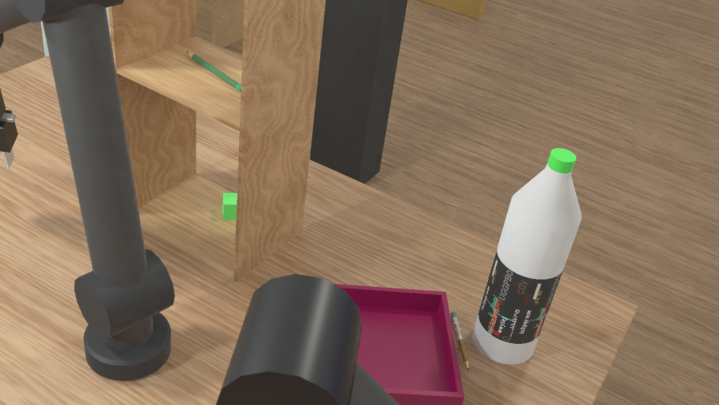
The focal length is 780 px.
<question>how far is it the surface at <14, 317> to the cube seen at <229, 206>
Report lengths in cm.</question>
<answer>34.9cm.</answer>
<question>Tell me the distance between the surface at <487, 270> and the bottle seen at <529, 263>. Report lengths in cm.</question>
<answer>26.2cm.</answer>
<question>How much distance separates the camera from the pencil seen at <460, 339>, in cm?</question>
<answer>108.5cm.</answer>
